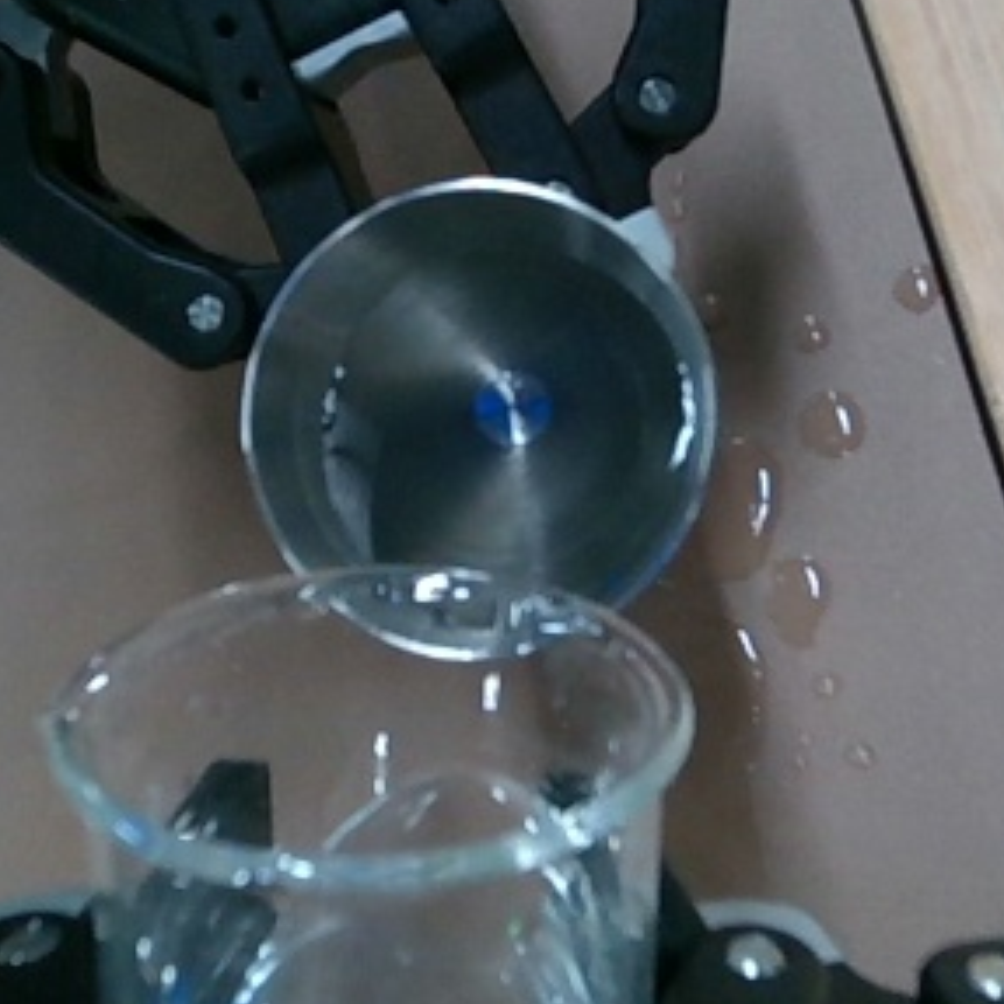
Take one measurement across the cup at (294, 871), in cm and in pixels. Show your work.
Real size: about 4.5 cm
Edge pixels: (96, 871), (655, 871)
Apparent size = 655 - 96 = 559 px
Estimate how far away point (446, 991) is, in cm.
10.2
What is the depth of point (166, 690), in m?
0.142
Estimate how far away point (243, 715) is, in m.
0.148
